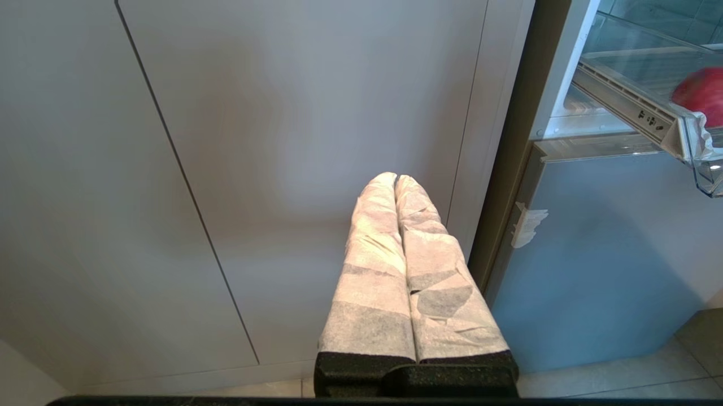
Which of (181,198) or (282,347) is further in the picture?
(282,347)

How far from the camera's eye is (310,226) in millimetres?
686

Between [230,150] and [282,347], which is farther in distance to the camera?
[282,347]

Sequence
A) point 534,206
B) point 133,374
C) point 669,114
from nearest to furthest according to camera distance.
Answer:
point 669,114, point 534,206, point 133,374

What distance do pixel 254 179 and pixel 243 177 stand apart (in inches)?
0.70

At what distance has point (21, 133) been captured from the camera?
48.4cm

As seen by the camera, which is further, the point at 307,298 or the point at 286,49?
the point at 307,298

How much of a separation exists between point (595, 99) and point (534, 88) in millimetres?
95

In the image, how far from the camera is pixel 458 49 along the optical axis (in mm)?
509

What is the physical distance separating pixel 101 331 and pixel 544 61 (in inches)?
39.27

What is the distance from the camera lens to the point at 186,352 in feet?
2.992

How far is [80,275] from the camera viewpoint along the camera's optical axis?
67.2cm

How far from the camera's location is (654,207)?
25.86 inches

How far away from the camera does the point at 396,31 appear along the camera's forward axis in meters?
0.479

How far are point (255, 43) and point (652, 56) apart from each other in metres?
0.627

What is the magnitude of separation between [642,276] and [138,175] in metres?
1.006

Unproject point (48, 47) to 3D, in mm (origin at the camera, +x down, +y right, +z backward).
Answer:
(-189, -364, -425)

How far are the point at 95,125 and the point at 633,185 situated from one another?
2.717 feet

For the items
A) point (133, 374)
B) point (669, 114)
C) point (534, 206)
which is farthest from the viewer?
point (133, 374)

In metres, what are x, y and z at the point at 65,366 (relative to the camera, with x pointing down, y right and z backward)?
(0.368, -0.695, -0.859)

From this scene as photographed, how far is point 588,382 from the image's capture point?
3.558ft

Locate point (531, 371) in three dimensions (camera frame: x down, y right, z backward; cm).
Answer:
(48.5, 50.4, -109.2)

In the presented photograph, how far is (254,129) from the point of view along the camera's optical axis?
53.7 centimetres
